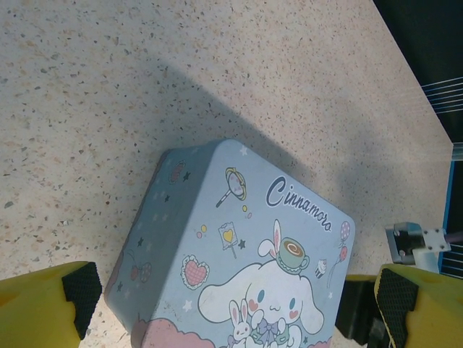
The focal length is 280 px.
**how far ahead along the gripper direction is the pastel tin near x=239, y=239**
66 mm more.

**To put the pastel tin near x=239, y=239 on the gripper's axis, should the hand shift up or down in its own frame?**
Shift down.

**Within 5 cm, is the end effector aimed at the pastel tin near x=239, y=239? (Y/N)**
Y.

